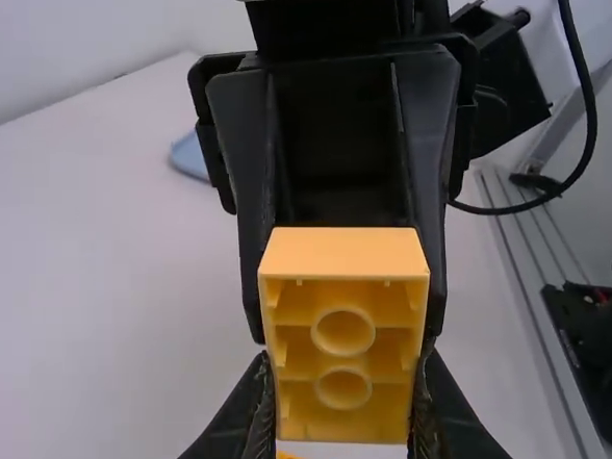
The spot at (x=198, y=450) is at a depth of 5.8 cm.
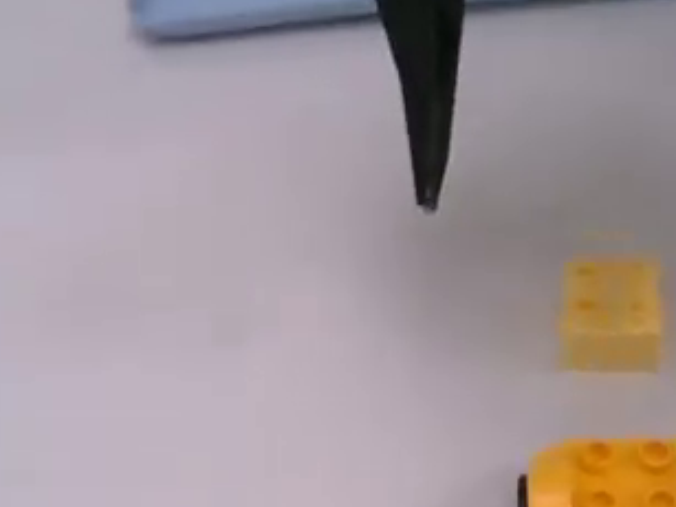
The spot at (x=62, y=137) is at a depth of 46.0 cm.
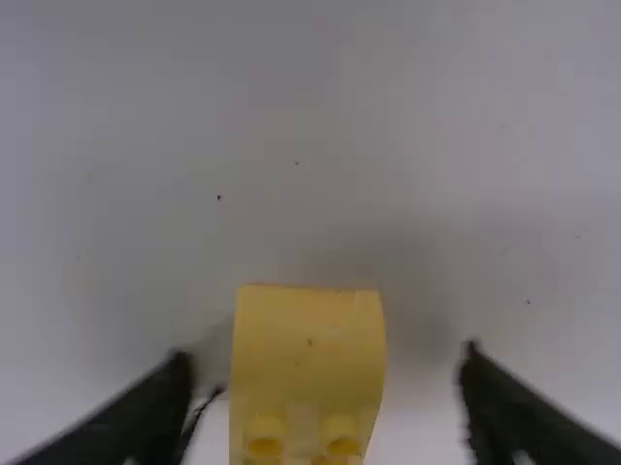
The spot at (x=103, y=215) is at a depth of 7.8 cm.
